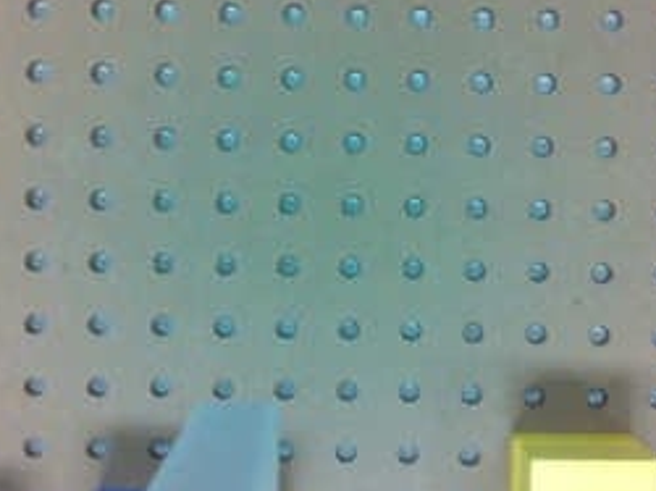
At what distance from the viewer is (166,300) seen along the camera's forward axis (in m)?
0.32

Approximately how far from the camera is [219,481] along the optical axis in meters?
0.11

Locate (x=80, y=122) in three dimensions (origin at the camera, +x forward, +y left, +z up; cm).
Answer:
(31.4, 9.7, 4.8)

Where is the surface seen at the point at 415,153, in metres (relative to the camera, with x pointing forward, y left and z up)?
(0.316, -0.035, 0.036)

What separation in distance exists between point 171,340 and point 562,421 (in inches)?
6.21

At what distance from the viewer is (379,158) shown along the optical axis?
0.32 metres

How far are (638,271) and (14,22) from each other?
26.2 centimetres

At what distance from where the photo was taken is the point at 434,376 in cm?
32.2

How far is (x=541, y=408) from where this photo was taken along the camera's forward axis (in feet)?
1.06

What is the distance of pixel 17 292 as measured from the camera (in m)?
0.32

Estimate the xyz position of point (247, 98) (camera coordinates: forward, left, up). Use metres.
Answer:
(0.313, 0.031, 0.058)

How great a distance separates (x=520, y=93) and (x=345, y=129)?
0.229 feet

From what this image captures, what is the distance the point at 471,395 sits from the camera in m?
0.32

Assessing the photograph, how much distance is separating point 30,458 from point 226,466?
238 millimetres

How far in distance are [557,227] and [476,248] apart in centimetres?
3.3

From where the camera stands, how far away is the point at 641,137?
316 mm

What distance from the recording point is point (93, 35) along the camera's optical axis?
1.022ft

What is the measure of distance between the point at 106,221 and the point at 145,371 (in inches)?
2.41
